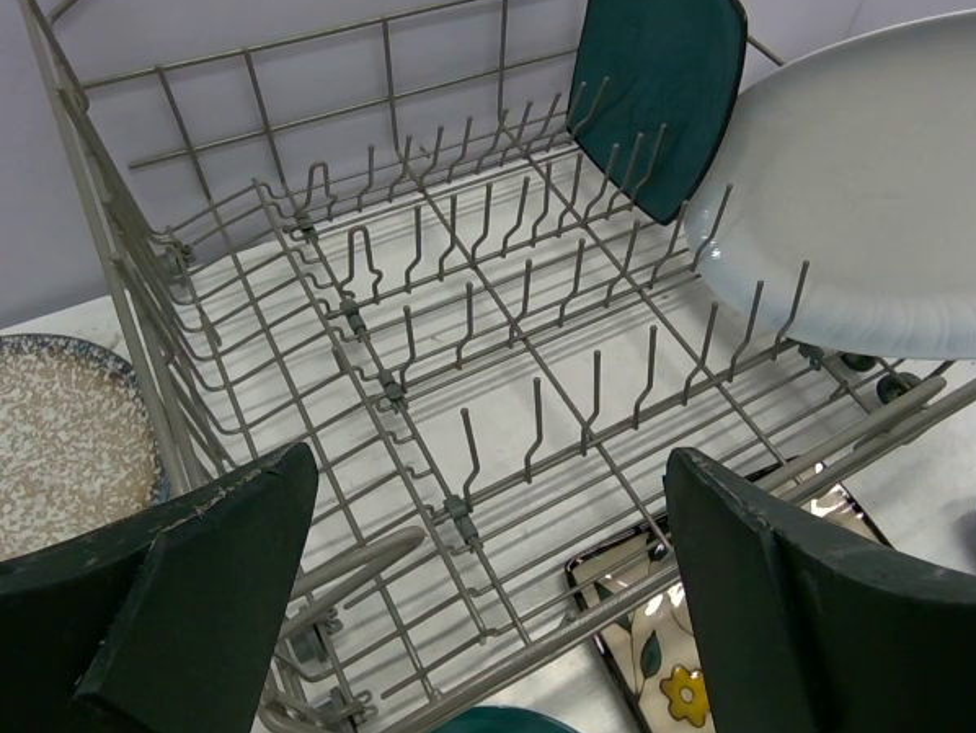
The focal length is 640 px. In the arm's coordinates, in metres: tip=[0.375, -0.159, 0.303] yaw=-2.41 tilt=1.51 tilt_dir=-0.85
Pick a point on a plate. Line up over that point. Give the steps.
Plate: pixel (883, 160)
Where the gripper would land: (472, 695)
Error right in the image ≈ 0.244 m
Error up in the image ≈ 0.274 m
Image right, in the arm's axes = (cos(yaw), sin(yaw)) = (cos(-2.41), sin(-2.41)) = (-0.744, -0.668)
Image up, in the arm's axes = (-sin(yaw), cos(yaw)) = (0.668, -0.744)
Move = error right · image right + error up · image up = 0.244 · (-0.744, -0.668) + 0.274 · (0.668, -0.744) = (0.001, -0.367) m
Target = tip + move = (0.375, -0.159) + (0.001, -0.367) = (0.376, -0.526) m
Length of the move = √(0.001² + (-0.367)²) = 0.367 m
Lined up before the move (within 0.02 m)? 0.367 ≥ 0.02, so no
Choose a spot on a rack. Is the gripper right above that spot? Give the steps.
Rack: pixel (492, 348)
Where the gripper would land: (472, 695)
Error right in the image ≈ 0.006 m
Error up in the image ≈ 0.251 m
Image right, in the arm's axes = (cos(yaw), sin(yaw)) = (cos(-2.41), sin(-2.41)) = (-0.744, -0.668)
Image up, in the arm's axes = (-sin(yaw), cos(yaw)) = (0.668, -0.744)
Move = error right · image right + error up · image up = 0.006 · (-0.744, -0.668) + 0.251 · (0.668, -0.744) = (0.163, -0.191) m
Target = tip + move = (0.375, -0.159) + (0.163, -0.191) = (0.538, -0.350) m
Length of the move = √(0.163² + (-0.191)²) = 0.251 m
Lined up (within 0.02 m)? 0.251 ≥ 0.02, so no
